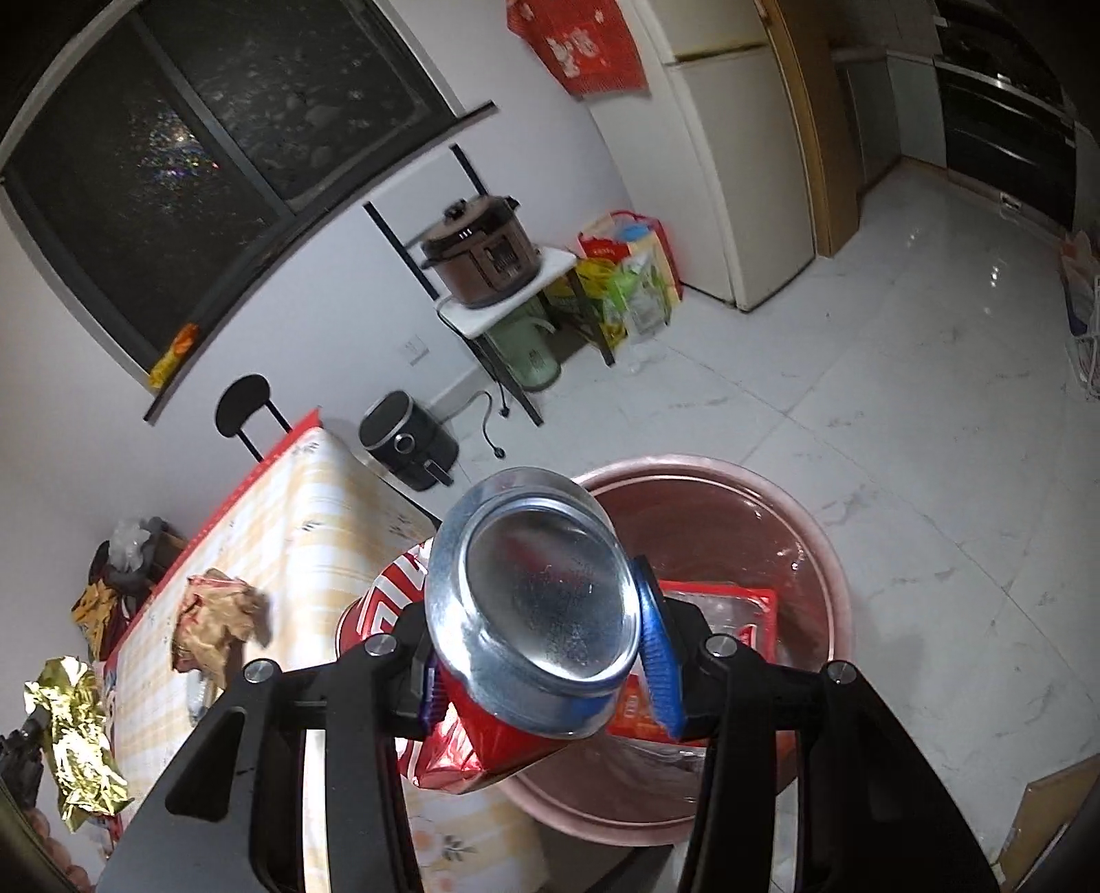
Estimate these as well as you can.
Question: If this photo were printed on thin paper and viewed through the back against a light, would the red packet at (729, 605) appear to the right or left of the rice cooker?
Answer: left

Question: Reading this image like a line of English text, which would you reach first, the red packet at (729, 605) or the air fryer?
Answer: the air fryer

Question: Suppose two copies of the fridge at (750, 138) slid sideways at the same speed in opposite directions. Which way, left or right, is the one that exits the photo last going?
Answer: left

